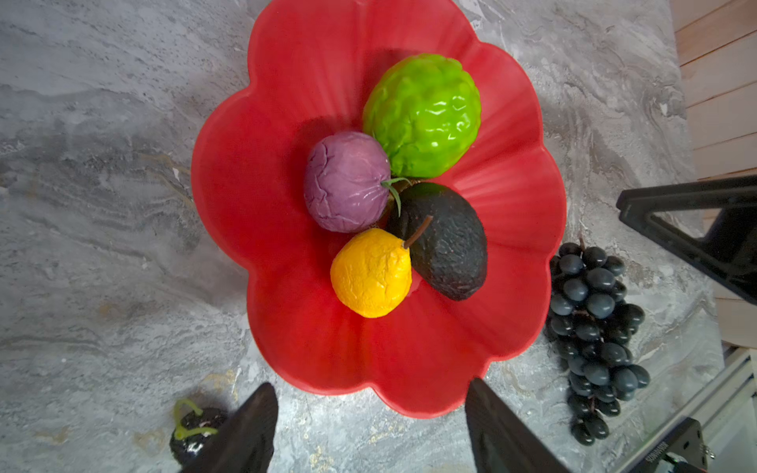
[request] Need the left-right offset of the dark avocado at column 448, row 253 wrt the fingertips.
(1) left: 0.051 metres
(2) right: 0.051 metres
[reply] (2)
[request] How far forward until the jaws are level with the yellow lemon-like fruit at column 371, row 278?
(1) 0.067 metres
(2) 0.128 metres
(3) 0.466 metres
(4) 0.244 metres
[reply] (1)
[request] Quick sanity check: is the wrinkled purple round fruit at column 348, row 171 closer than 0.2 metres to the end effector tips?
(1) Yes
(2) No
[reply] (1)
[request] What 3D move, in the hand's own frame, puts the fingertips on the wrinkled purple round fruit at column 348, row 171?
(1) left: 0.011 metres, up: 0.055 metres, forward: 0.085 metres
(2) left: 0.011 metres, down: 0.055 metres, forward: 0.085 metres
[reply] (1)
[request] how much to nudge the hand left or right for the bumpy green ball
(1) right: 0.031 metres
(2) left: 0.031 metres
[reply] (1)
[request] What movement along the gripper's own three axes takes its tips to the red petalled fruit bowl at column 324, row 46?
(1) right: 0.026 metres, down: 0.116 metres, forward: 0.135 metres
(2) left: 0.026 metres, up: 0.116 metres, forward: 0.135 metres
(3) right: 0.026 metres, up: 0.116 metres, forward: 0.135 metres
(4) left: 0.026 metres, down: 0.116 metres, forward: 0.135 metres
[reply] (2)
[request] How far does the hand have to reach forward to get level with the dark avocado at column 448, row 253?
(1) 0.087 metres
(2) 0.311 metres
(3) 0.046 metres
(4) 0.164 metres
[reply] (1)
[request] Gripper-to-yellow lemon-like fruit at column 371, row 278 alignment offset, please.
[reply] Right: 0.002 metres, up: 0.002 metres
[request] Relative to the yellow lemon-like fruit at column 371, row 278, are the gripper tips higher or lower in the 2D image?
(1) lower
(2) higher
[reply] (1)
